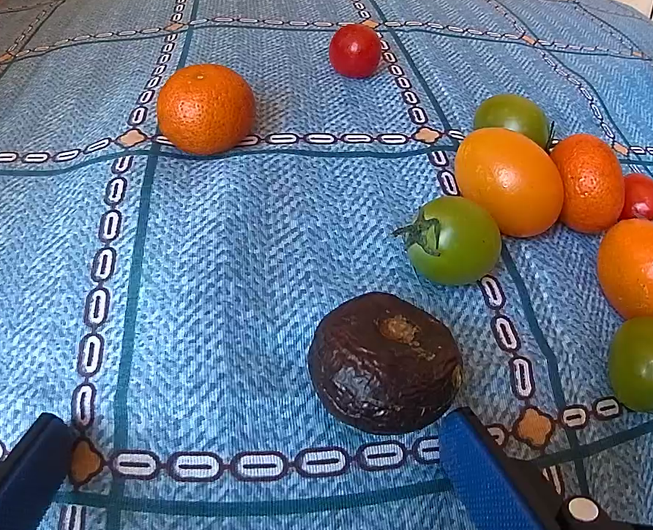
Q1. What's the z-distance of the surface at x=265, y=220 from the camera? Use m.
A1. Approximately 0.151 meters.

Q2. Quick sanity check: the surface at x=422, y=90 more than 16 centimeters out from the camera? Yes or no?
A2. yes

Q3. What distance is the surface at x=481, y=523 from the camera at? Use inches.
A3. Roughly 3.2 inches from the viewpoint.

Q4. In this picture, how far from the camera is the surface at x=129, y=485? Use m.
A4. It's 0.094 meters away.

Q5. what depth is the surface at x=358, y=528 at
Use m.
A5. Maybe 0.096 meters.

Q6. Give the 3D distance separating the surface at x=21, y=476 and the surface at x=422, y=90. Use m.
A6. 0.231 meters

